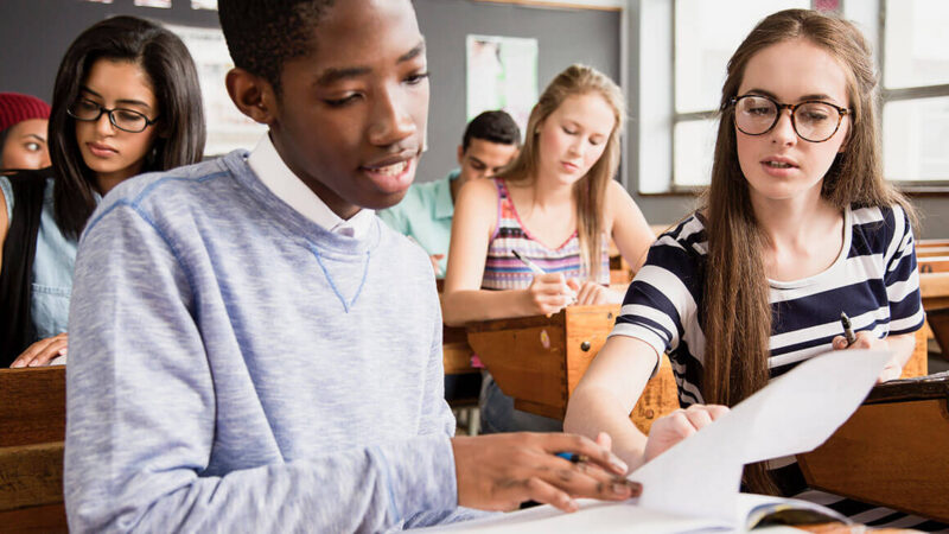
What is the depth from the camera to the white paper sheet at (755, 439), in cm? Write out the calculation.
Edge pixels: (649, 510), (887, 353)
Actual size parallel to the image plane: about 21.6 cm
Apparent size = sqrt((887 - 649)^2 + (510 - 353)^2) = 285 px
Focal length: about 840 px
Distance from the camera = focal length * actual size / apparent size = 840 * 21.6 / 285 = 63.7 cm
